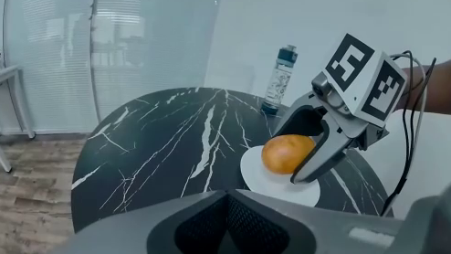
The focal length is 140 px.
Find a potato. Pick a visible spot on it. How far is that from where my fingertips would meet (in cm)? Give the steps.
Where the fingertips would meet: at (237, 182), depth ≈ 11.0 cm
Potato: at (288, 154), depth ≈ 17.5 cm
Forward = object depth - fingertip depth = 17.5 - 11.0 = 6.5 cm
Right of the fingertips ≈ 7.3 cm
Down from the fingertips ≈ -0.5 cm
Total distance = √(forward² + right² + down²) = √(6.5² + 7.3² + (-0.5)²) = 9.8 cm
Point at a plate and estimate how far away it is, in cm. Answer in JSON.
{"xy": [274, 187], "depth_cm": 20.5}
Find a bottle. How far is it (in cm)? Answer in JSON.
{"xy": [280, 79], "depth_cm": 48.5}
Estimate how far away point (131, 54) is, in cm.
101.2
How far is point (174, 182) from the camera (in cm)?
18.4
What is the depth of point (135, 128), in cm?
26.7
